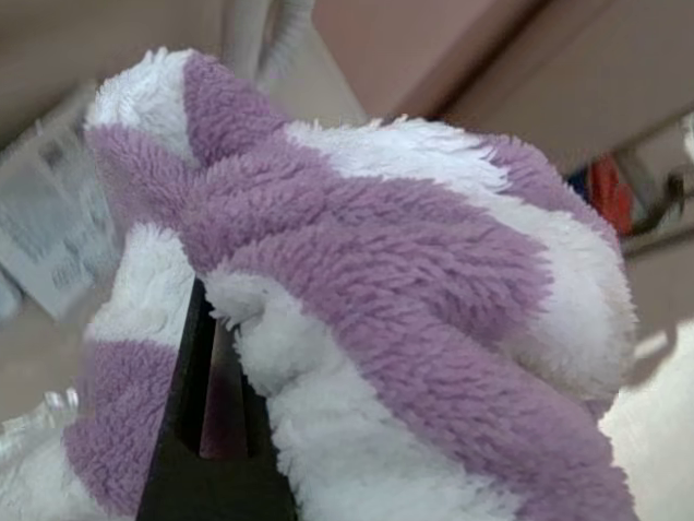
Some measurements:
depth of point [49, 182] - 39.5 cm.
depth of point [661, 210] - 144.9 cm.
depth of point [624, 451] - 137.7 cm.
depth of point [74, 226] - 40.6 cm.
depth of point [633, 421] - 140.0 cm.
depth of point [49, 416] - 41.1 cm.
